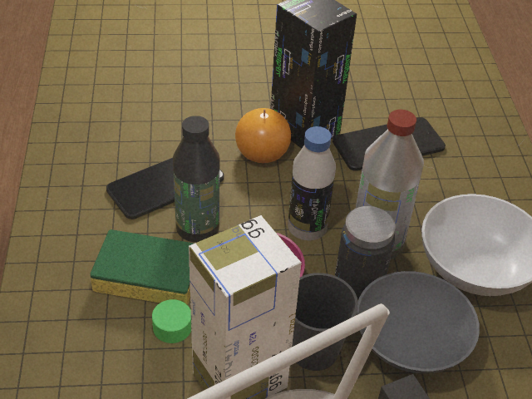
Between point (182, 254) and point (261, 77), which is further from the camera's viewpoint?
point (261, 77)

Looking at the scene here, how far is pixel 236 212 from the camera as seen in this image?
1.07m

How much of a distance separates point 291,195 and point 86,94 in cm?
39.1

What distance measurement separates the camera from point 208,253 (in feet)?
2.46

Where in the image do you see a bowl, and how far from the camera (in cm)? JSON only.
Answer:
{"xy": [421, 322], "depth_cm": 95.6}

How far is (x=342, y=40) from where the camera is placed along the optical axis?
106.1cm

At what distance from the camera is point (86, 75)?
125.9 cm

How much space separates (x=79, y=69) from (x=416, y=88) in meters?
0.51

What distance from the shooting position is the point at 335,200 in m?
1.09

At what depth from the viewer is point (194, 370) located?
0.89 meters

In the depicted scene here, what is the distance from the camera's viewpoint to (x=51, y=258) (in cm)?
100.4

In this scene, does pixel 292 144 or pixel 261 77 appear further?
pixel 261 77

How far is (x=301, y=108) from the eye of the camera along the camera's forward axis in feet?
3.67

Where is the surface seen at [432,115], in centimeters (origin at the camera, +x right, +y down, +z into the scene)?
(24.4, -12.2, 122.6)

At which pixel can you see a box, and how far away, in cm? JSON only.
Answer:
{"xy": [312, 64], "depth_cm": 105.7}

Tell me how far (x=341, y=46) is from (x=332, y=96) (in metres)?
0.08

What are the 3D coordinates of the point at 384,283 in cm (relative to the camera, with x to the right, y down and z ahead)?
(13.6, 9.6, 95.9)

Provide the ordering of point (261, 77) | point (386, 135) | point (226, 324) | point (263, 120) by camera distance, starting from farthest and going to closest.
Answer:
point (261, 77) → point (263, 120) → point (386, 135) → point (226, 324)

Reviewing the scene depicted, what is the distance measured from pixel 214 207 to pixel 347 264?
0.17 meters
